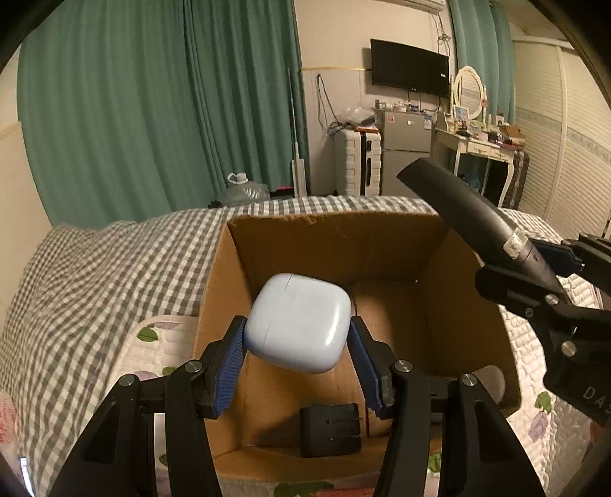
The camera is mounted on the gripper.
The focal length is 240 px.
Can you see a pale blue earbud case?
Yes.
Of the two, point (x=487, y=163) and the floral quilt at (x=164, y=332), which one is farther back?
Point (x=487, y=163) is the more distant one.
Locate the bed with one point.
(x=95, y=267)
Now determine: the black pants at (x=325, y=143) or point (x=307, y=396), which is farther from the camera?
I don't see any black pants in this image.
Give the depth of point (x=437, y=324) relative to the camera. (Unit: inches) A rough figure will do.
Point (x=437, y=324) sits about 9 inches away.
